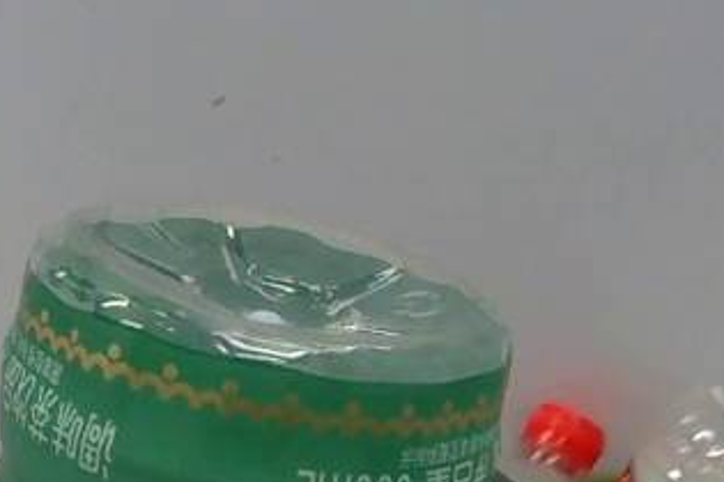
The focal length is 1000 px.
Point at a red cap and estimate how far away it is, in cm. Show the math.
Position in the image: (561, 430)
Edge pixels: (529, 416), (600, 454)
Apparent span = sqrt((600 - 529)^2 + (454 - 416)^2) = 81 px
Physical span: about 3.2 cm
Distance from the camera = focal length * physical span / apparent span = 1000 * 3.2 / 81 = 39.5 cm
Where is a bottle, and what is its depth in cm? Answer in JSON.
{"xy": [256, 372], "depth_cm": 10.2}
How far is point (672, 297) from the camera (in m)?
0.381
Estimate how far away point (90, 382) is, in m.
0.105
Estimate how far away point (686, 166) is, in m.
0.358
